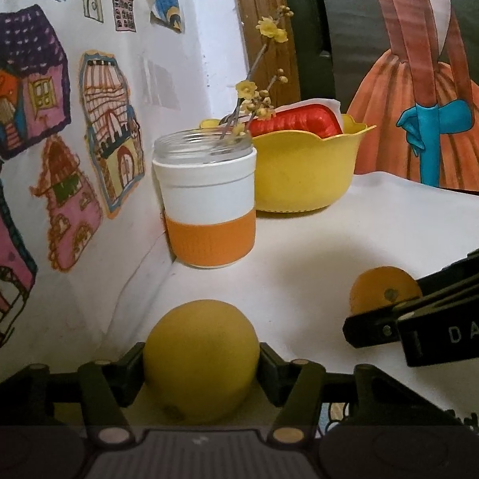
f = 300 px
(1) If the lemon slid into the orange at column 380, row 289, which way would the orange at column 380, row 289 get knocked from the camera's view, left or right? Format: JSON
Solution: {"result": "right"}
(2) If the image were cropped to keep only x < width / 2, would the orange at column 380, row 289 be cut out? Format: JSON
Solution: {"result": "yes"}
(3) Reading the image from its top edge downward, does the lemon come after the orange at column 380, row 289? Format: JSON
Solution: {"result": "yes"}
